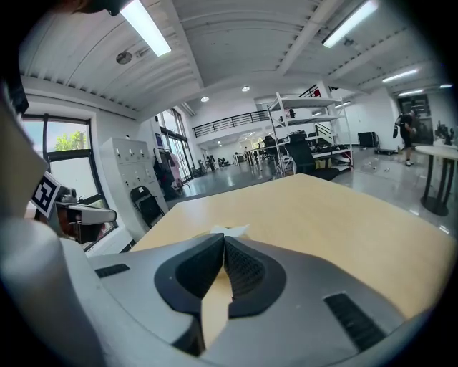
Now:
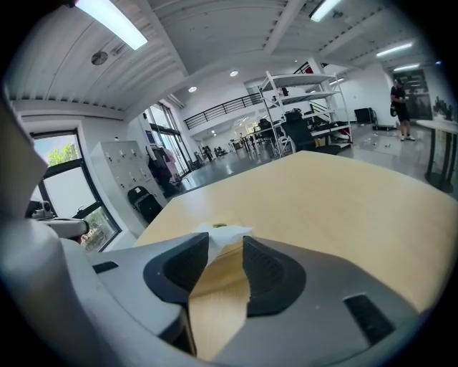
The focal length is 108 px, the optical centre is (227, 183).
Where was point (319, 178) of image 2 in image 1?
[310, 200]
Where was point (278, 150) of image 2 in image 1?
[280, 168]
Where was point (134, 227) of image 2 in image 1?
[131, 225]
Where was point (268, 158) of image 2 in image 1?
[269, 175]
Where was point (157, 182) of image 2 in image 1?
[160, 185]
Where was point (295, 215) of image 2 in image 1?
[285, 229]
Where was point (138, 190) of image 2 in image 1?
[141, 190]
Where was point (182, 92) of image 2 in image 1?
[195, 101]
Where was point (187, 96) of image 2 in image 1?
[198, 105]
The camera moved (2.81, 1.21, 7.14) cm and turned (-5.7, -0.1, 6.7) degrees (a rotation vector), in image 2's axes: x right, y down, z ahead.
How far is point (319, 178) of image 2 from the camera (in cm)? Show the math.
Match in image 1: (310, 200)
Lens distortion: too large to triangulate
Depth ~ 30.0 cm
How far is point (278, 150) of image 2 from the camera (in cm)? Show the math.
Match in image 1: (280, 168)
Lens distortion: small
Corrected for the turn = (280, 168) rotated by (5.7, 0.1, -6.7) degrees = (279, 151)
Disparity in x = 279 - 278 = 1 px, too small to triangulate
Depth ~ 223.0 cm
